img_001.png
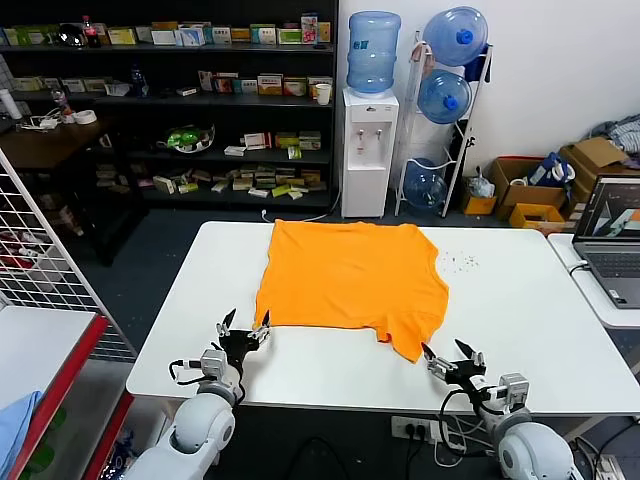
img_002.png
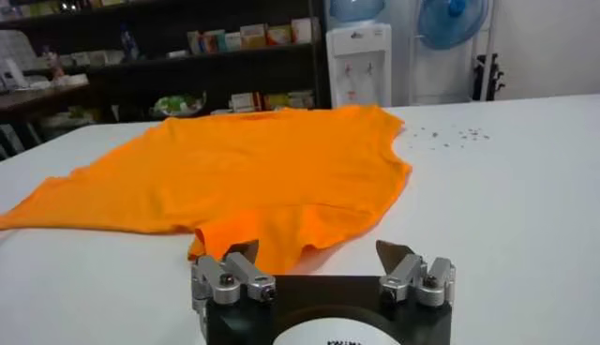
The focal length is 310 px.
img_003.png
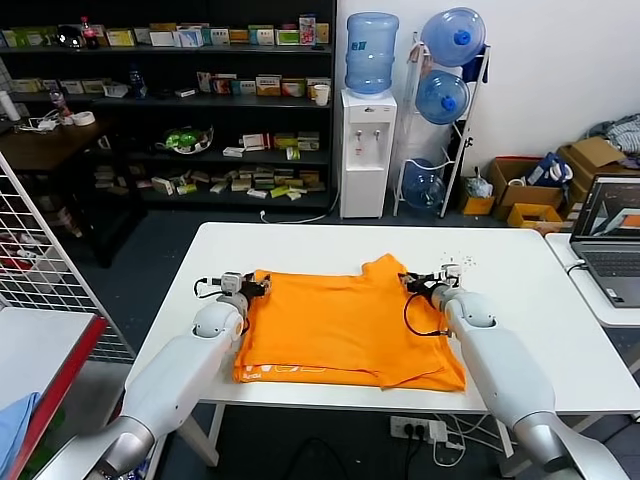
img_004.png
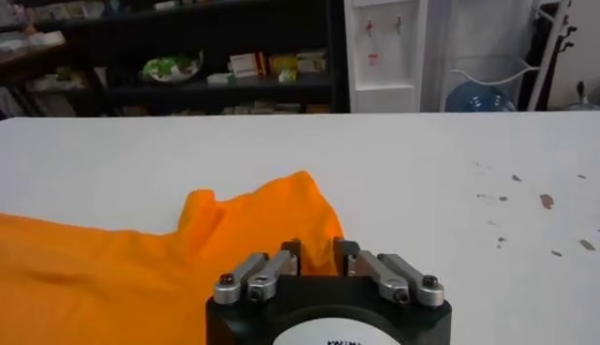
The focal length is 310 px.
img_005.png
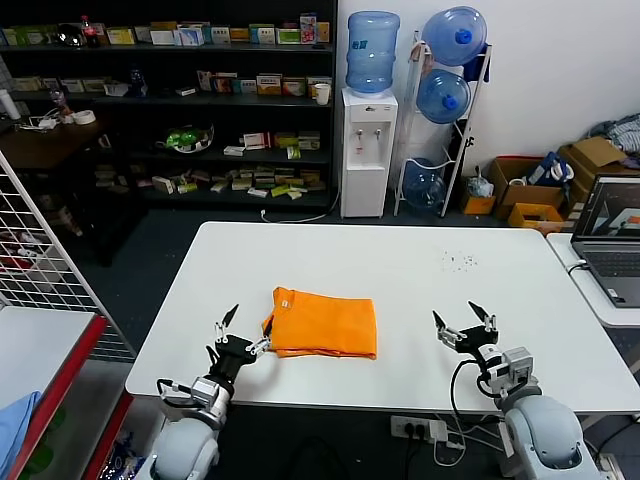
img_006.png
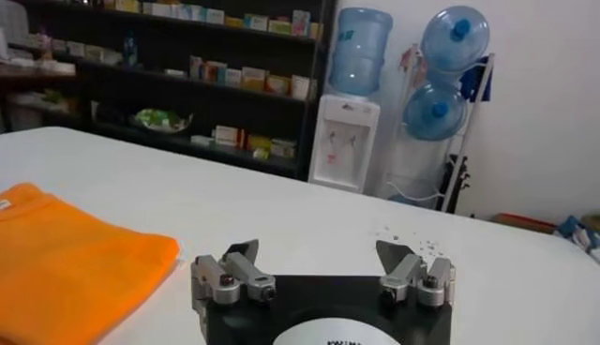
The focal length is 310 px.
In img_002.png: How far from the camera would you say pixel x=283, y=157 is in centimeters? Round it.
48 cm
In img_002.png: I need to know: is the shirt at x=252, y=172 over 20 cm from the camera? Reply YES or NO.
YES
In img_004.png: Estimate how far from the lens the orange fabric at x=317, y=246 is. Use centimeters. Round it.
25 cm
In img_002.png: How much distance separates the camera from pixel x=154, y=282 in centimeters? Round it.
28 cm
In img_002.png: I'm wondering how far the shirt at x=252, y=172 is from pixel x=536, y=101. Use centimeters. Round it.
52 cm
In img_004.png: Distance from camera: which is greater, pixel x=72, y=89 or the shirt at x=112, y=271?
Pixel x=72, y=89
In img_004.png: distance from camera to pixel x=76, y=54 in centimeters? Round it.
157 cm
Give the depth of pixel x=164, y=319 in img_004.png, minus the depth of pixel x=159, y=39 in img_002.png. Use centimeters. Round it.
-181 cm
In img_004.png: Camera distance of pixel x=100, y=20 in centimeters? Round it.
158 cm
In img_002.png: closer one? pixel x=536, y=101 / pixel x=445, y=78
Pixel x=536, y=101
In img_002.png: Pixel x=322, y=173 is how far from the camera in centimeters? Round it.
42 cm
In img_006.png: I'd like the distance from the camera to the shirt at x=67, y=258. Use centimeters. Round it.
32 cm
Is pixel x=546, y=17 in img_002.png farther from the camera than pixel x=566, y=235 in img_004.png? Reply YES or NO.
YES
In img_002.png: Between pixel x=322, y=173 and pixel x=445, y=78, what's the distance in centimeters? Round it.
169 cm
